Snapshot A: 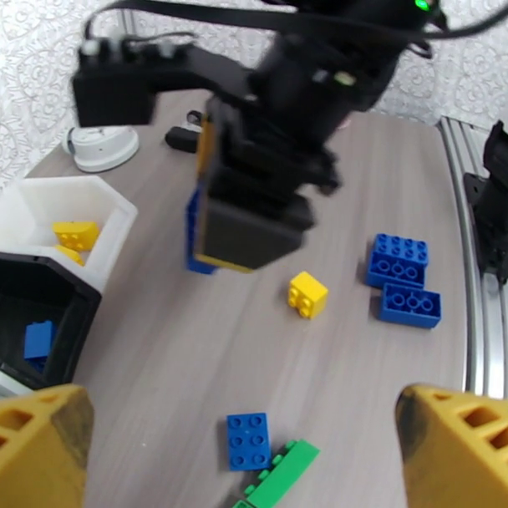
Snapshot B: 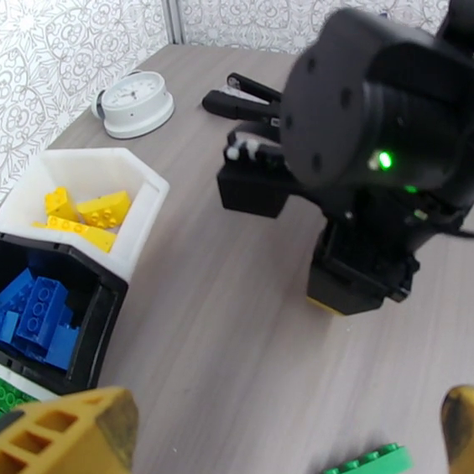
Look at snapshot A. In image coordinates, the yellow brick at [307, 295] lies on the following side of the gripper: right.
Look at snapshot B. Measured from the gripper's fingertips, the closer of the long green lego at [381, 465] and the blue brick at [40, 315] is the long green lego.
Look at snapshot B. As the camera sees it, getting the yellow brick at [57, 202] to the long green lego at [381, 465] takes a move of 332 millimetres to the right, 207 millimetres down and 132 millimetres back.
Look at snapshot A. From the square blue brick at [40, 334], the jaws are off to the right as seen in the photo.
